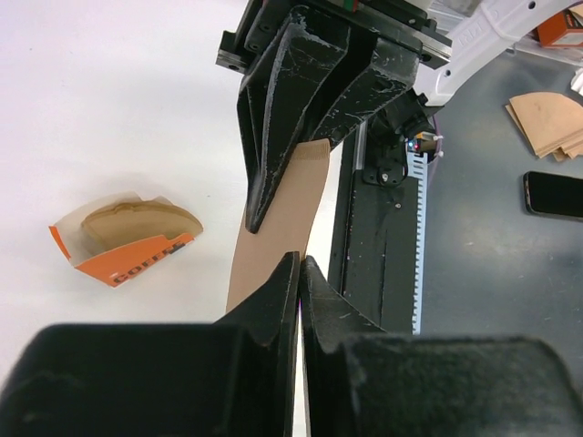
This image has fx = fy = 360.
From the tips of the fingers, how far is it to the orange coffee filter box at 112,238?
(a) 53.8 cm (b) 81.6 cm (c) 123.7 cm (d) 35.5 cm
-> d
